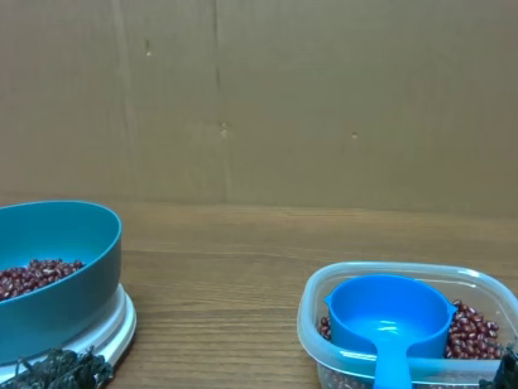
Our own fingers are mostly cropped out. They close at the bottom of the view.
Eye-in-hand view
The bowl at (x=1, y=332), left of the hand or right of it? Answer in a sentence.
To line up with the bowl at (x=1, y=332), the gripper must shift left.
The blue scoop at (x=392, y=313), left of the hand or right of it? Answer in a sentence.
To line up with the blue scoop at (x=392, y=313), the gripper must shift right.
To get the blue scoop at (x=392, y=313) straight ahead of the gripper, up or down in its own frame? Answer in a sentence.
In gripper coordinates, pointing straight at the blue scoop at (x=392, y=313) requires the gripper to move down.
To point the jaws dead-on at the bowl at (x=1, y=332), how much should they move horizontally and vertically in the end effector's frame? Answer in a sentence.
The sideways and vertical offset from the gripper's axis to the bowl at (x=1, y=332) is 190mm to the left and 100mm down.
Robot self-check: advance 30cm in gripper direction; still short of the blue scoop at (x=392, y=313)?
No.
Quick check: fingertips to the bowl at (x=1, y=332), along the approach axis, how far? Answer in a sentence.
Moving straight along its axis, the tool tip reaches the level of the bowl at (x=1, y=332) after 135mm.
